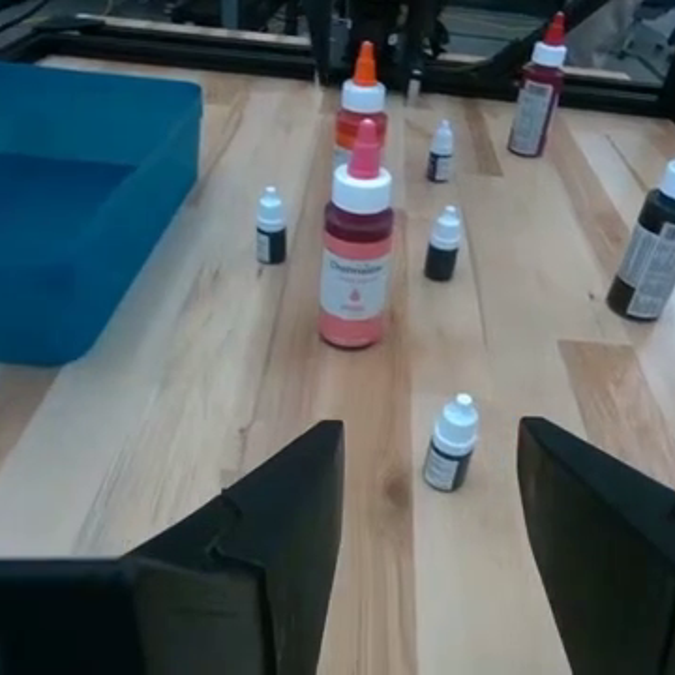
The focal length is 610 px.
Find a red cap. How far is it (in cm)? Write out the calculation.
Location: (366, 149)
Edges: (362, 178), (373, 121)
Span in the image = sqrt((373 - 362)**2 + (178 - 121)**2) = 58 px
Actual span ~ 2.6 cm
Distance = focal length * actual span / span in the image = 610 * 2.6 / 58 = 27.3 cm
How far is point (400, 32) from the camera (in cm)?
67.1
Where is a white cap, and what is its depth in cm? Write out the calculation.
Location: (454, 437)
Edges: (455, 396), (455, 454)
Span in the image = 454 - 396 = 58 px
Actual span ~ 2.5 cm
Distance = focal length * actual span / span in the image = 610 * 2.5 / 58 = 26.3 cm
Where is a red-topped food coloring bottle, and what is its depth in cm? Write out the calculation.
Location: (359, 233)
Edges: (351, 348), (364, 121)
Span in the image = sqrt((364 - 351)**2 + (348 - 121)**2) = 227 px
Actual span ~ 11.8 cm
Distance = focal length * actual span / span in the image = 610 * 11.8 / 227 = 31.7 cm
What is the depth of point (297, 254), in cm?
41.0
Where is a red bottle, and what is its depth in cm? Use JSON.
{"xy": [540, 74], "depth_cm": 54.1}
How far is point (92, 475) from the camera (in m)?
0.260
